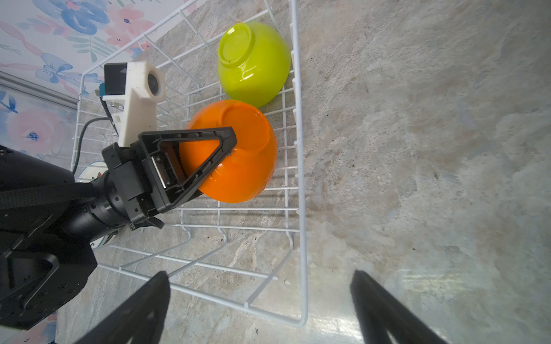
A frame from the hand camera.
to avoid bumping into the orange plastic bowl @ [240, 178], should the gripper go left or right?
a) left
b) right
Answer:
b
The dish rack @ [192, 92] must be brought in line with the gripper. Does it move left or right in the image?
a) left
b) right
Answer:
b
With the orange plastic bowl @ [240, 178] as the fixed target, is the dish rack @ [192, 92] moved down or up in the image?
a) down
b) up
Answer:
a
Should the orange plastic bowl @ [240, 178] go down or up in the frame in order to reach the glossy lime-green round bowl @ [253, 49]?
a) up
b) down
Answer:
a
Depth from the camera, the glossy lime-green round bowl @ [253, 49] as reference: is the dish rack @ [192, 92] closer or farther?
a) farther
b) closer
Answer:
a
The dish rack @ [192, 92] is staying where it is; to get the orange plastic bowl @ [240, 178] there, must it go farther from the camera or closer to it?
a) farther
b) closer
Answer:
a
